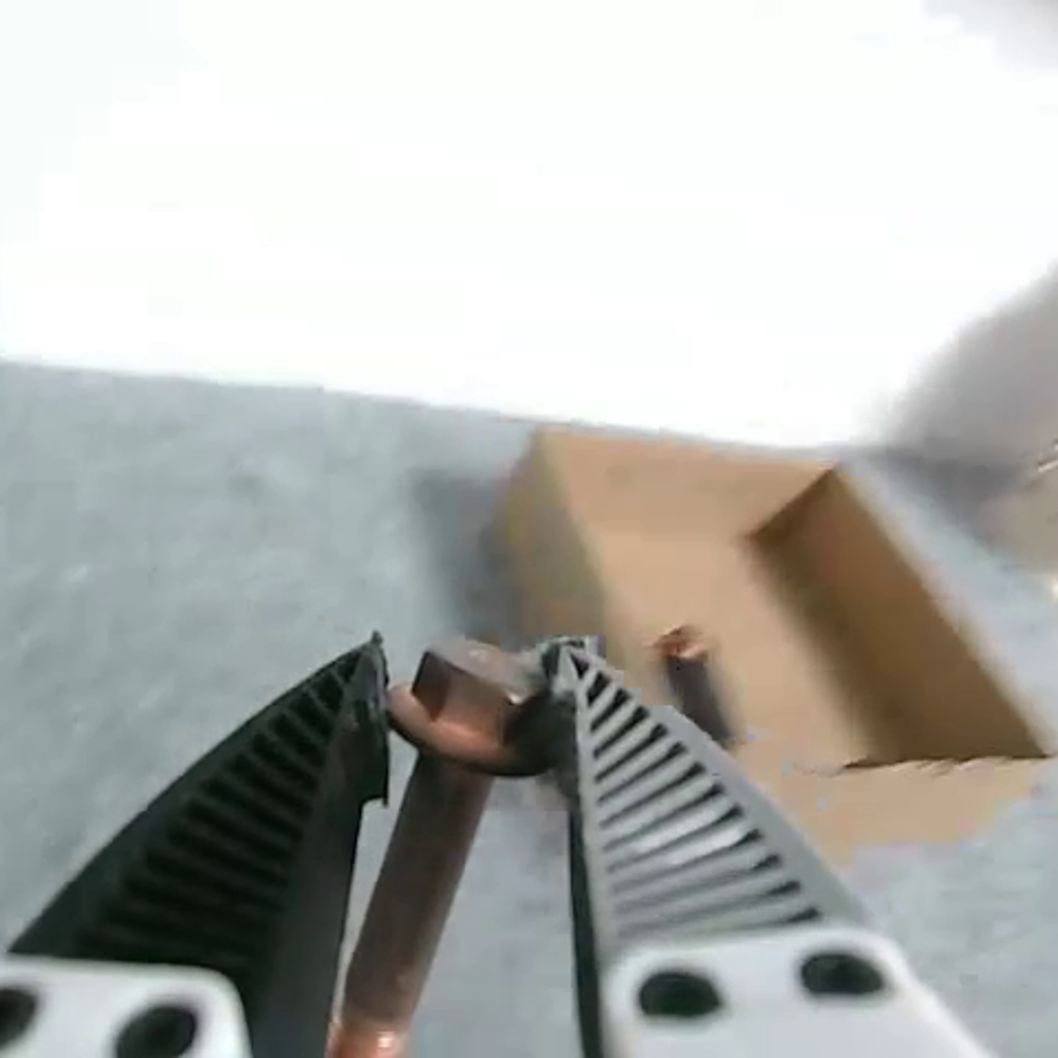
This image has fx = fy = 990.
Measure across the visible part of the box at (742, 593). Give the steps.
Actual size ≈ 21.8 cm
Edges: (536, 439), (1014, 796)
Apparent size = √((1014 - 536)² + (796 - 439)²) = 597 px
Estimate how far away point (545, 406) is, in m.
0.510
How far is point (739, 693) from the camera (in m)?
0.401
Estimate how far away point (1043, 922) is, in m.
0.361
